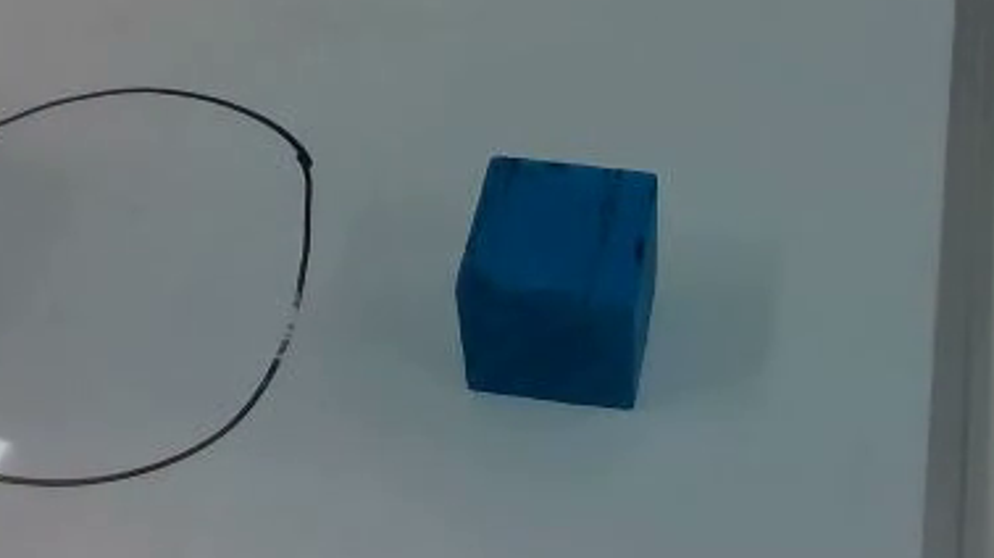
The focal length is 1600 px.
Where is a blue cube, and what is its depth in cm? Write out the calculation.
Position in the image: (558, 264)
Endpoints: (540, 399), (571, 164)
Apparent size = sqrt((571 - 540)^2 + (399 - 164)^2) = 237 px
Physical size: about 6.9 cm
Distance = focal length * physical size / apparent size = 1600 * 6.9 / 237 = 46.6 cm
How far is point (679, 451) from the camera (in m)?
0.461
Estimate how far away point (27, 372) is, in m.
0.478
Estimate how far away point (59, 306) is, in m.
0.494
